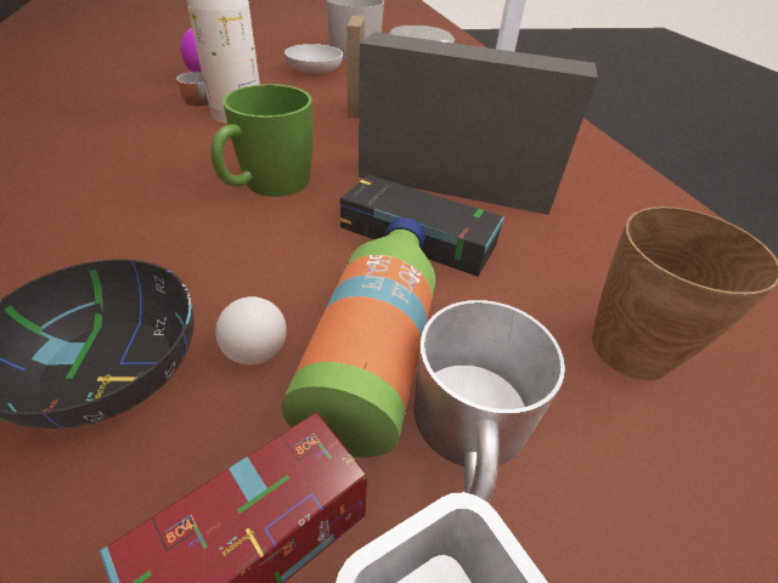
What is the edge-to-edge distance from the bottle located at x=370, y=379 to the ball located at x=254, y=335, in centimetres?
2.3 cm
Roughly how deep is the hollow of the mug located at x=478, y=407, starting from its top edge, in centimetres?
5.6 cm
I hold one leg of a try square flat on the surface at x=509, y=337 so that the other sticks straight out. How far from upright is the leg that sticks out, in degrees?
88 deg
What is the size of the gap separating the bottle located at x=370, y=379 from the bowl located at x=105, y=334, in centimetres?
6.6 cm
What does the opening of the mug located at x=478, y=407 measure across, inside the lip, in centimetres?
7.0 cm
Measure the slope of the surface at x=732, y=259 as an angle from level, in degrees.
85 deg
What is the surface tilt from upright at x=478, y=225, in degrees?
90 deg
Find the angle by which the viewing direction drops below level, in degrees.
43 deg
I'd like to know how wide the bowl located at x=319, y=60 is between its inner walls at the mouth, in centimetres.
8.3 cm
